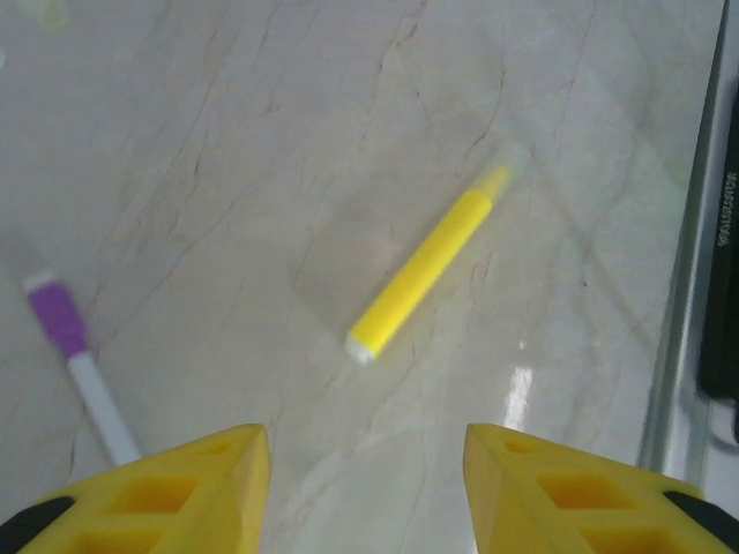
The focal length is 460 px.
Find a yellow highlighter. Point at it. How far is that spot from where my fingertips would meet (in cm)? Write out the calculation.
Where the fingertips would meet: at (366, 450), depth ≈ 9.3 cm
Yellow highlighter: at (381, 322), depth ≈ 20.8 cm
Ahead = object depth − fingertip depth = 20.8 − 9.3 = 11.5 cm
Right of the fingertips ≈ 0.8 cm
Down from the fingertips ≈ -1.5 cm
Straight-line distance = √(ahead² + right² + down²) = √(11.5² + 0.8² + (-1.5)²) = 11.6 cm
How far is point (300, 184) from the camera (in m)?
0.226
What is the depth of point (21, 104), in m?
0.225
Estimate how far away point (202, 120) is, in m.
0.231
